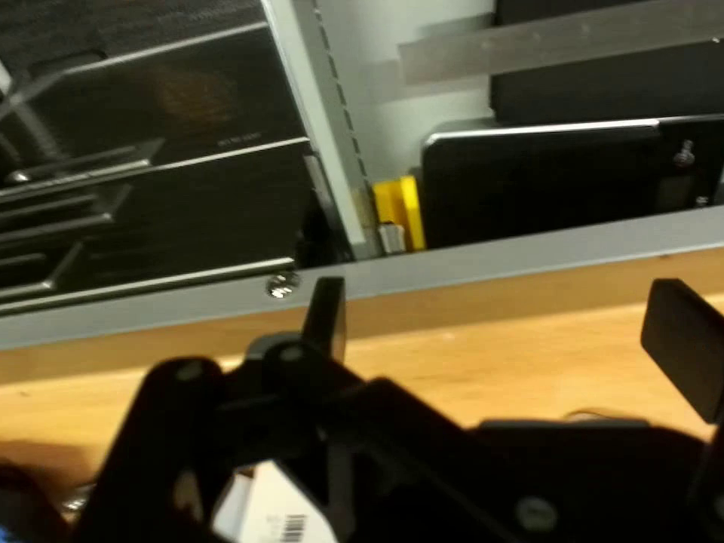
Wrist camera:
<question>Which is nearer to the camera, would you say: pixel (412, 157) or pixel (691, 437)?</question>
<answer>pixel (691, 437)</answer>
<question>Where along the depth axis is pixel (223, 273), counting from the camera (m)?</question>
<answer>approximately 0.387 meters</answer>
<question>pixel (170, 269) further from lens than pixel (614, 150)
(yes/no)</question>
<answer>yes</answer>
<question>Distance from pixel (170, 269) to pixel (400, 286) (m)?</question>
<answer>approximately 0.176 meters</answer>
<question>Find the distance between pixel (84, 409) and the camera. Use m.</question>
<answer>approximately 0.370 meters</answer>
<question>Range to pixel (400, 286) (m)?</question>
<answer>approximately 0.333 meters</answer>
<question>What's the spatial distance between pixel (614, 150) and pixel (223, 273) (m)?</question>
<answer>approximately 0.273 meters</answer>
